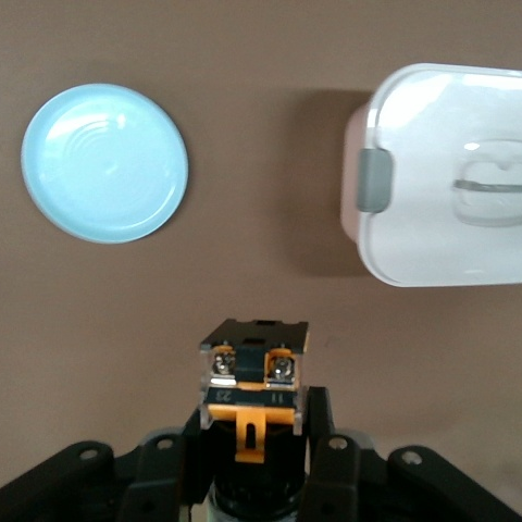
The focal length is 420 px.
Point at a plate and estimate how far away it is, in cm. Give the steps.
Position in the image: (106, 165)
Endpoints: (22, 163), (187, 163)
Span in the image = 187 - 22 = 165 px
True span ≈ 19.0 cm
Distance = focal length · true span / span in the image = 420 · 19.0 / 165 = 48.4 cm
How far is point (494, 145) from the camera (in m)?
0.46
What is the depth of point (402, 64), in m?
0.57
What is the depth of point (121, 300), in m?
0.57
